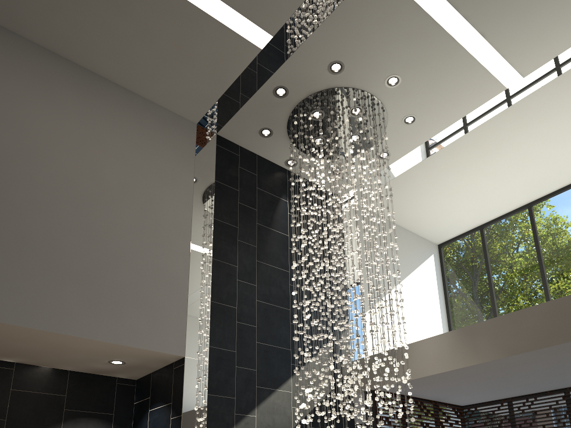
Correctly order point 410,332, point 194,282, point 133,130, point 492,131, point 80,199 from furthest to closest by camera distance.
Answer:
point 410,332 → point 492,131 → point 133,130 → point 194,282 → point 80,199

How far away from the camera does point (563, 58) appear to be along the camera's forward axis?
6200 mm

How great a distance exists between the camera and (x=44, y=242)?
4.91m

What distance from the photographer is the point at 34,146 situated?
17.5 feet

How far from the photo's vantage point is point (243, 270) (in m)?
6.36

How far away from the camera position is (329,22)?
19.0 ft

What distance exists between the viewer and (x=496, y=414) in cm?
753

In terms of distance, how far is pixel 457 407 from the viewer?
7871 millimetres

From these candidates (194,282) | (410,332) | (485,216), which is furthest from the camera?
(485,216)

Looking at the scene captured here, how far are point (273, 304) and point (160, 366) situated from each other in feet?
5.42

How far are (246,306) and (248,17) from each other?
3.08 meters

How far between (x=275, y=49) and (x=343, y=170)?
1.49 m

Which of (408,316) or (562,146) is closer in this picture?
(562,146)

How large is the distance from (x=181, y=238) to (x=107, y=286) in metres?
1.15

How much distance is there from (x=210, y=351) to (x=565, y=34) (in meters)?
5.12

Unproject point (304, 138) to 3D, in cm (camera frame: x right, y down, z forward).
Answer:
(26, -97, 721)

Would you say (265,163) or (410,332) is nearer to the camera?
(265,163)

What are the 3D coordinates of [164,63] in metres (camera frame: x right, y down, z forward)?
(-1.35, -1.62, 6.16)

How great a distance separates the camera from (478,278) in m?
8.81

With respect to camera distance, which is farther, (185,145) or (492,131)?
(492,131)

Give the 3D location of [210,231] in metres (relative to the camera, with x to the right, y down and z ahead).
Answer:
(-0.92, 0.22, 6.30)

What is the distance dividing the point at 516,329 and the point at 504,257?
329 centimetres

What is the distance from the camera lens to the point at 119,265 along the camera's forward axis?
5.29 metres
